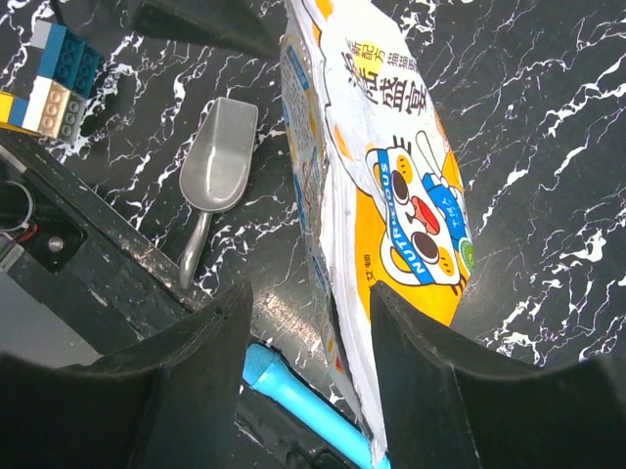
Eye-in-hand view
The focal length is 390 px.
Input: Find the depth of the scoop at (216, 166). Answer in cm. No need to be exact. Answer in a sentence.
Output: From the look of it, the scoop at (216, 166) is 48 cm from the camera.
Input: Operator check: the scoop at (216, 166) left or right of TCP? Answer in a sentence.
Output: With the gripper as reference, the scoop at (216, 166) sits to the left.
